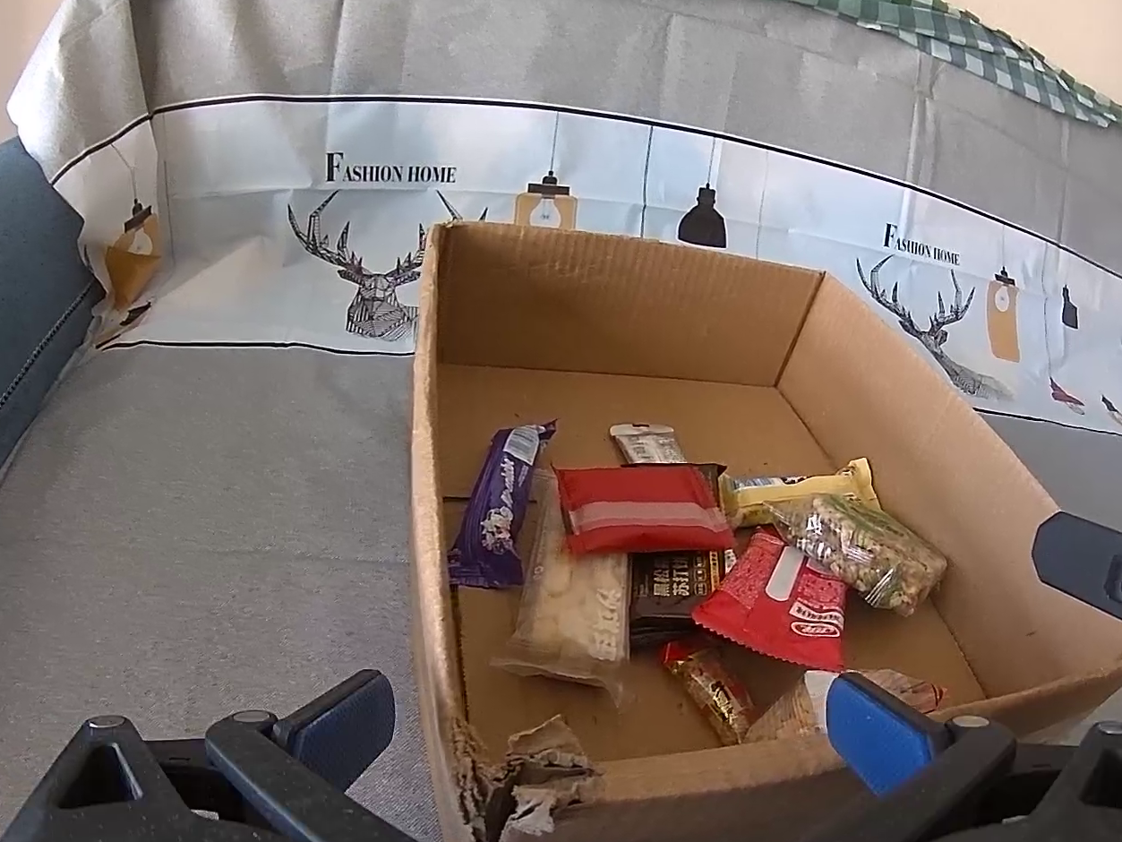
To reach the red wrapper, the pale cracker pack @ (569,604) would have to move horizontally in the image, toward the right.
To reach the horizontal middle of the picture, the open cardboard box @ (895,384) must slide left.
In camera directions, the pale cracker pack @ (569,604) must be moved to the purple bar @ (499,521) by 0.034 m left, 0.034 m up and 0.031 m forward.
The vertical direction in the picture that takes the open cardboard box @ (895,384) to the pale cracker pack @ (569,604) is down.
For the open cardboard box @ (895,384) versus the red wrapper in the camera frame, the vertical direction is up.
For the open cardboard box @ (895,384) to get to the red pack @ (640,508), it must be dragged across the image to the left.
